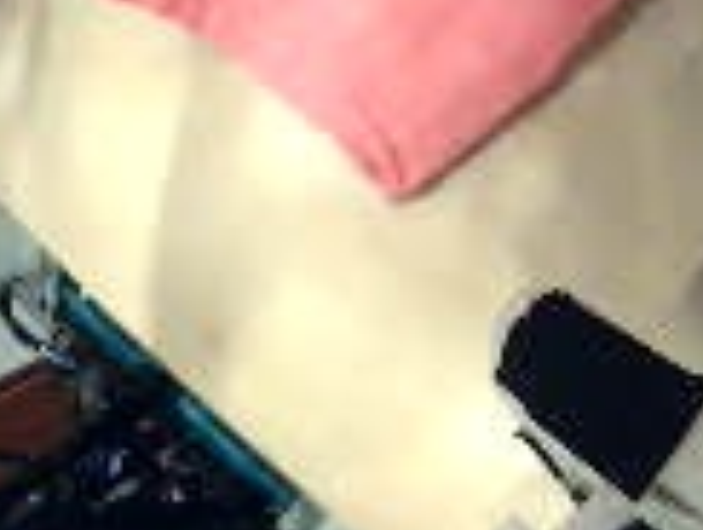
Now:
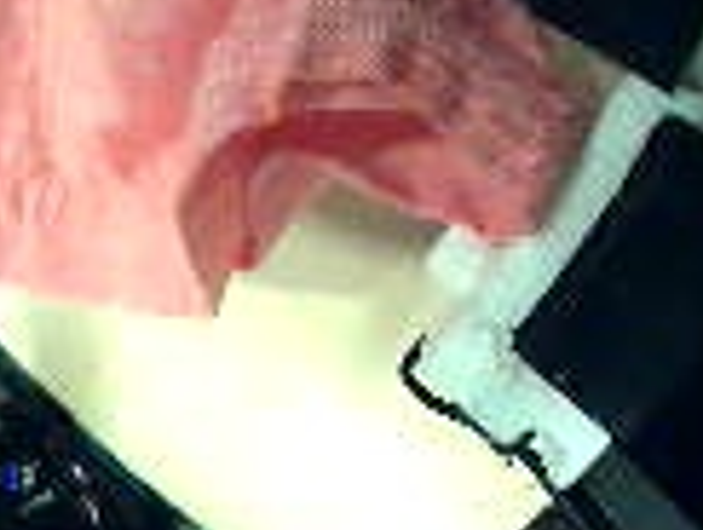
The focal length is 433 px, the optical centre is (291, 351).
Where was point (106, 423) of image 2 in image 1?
[222, 392]
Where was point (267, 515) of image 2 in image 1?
[376, 476]
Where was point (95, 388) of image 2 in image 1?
[216, 358]
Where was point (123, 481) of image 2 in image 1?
[221, 459]
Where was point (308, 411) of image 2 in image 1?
[426, 368]
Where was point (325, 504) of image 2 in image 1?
[434, 460]
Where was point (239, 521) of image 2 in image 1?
[346, 484]
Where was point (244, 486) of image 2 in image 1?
[357, 447]
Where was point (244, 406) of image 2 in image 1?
[366, 365]
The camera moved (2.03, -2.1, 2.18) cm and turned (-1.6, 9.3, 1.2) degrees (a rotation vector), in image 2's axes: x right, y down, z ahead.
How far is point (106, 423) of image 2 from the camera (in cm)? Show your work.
In image 1: (222, 392)
Lens distortion: too large to triangulate
Depth by eye: about 22.3 cm
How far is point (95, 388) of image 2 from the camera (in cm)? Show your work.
In image 1: (216, 358)
Lens distortion: too large to triangulate
Depth by eye: about 21.3 cm
